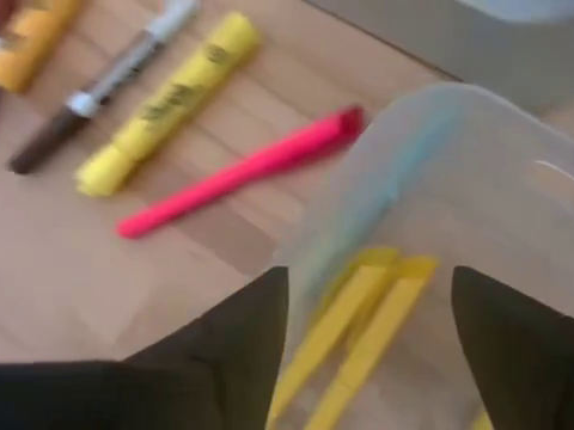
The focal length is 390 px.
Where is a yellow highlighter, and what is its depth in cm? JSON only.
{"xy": [168, 105], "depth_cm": 19.7}
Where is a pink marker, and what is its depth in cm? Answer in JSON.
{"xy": [244, 171], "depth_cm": 19.4}
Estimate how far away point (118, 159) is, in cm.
19.6
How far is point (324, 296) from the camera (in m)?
0.187
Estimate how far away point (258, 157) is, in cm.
19.5
